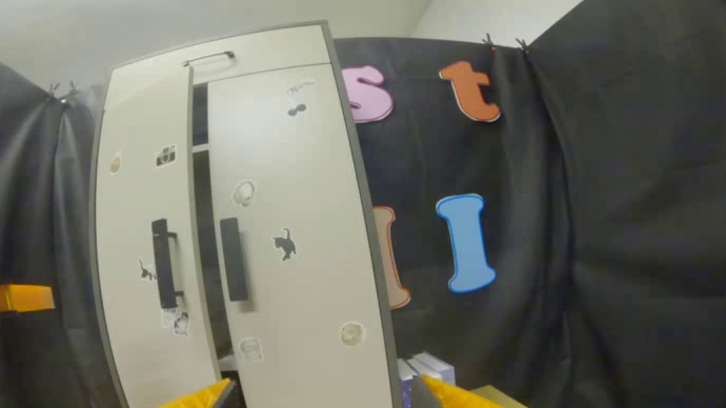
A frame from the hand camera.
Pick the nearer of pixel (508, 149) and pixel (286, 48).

Pixel (286, 48).

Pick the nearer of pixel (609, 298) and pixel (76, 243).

Pixel (76, 243).

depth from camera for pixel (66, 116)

Roughly 30.3 in.

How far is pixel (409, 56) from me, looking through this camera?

Roughly 43.6 in.

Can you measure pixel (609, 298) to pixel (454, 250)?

Roughly 23.3 in.

